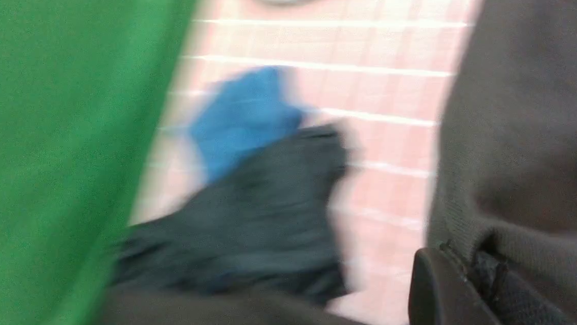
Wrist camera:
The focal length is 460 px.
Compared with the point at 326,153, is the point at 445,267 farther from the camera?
nope
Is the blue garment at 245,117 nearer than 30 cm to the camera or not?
nope
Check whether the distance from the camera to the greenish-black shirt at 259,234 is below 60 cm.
yep
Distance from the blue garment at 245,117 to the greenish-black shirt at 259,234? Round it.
about 13 cm
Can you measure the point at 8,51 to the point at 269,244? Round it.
about 31 cm
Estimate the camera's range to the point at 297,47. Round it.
about 51 cm
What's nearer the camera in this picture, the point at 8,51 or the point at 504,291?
the point at 504,291
